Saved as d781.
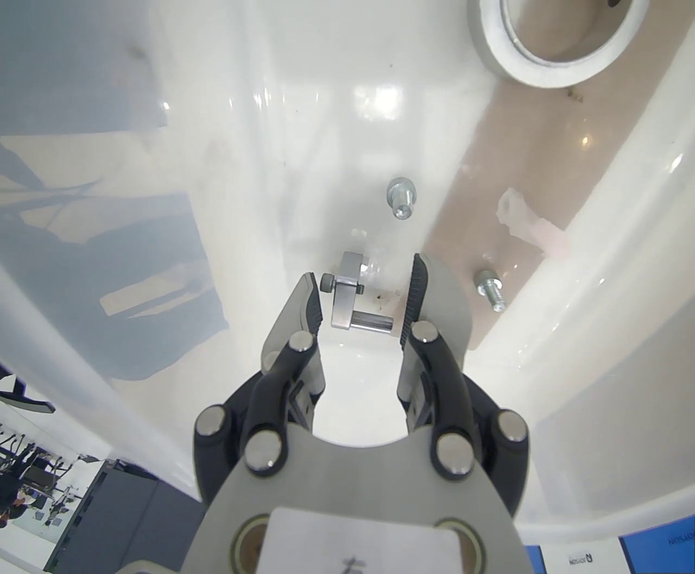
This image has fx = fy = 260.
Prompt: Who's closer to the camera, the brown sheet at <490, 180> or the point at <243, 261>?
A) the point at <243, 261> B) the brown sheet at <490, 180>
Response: B) the brown sheet at <490, 180>

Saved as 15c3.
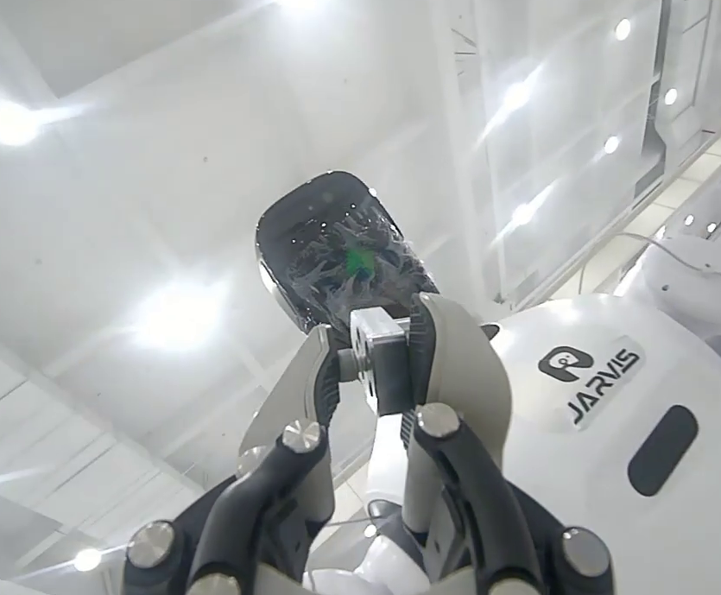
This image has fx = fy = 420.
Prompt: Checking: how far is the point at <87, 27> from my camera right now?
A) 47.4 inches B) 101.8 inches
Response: B) 101.8 inches

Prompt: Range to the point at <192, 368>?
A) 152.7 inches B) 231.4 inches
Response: A) 152.7 inches

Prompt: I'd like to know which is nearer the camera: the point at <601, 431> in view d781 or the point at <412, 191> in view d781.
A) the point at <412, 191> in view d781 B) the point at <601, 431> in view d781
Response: A) the point at <412, 191> in view d781

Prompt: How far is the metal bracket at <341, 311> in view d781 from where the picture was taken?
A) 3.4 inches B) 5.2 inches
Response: B) 5.2 inches

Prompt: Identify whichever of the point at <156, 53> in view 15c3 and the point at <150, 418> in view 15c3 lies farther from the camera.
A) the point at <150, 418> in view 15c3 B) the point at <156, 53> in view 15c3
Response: A) the point at <150, 418> in view 15c3

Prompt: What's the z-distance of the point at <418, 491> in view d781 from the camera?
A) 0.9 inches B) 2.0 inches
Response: B) 2.0 inches

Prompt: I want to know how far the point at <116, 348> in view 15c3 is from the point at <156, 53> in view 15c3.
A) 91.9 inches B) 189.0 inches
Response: A) 91.9 inches

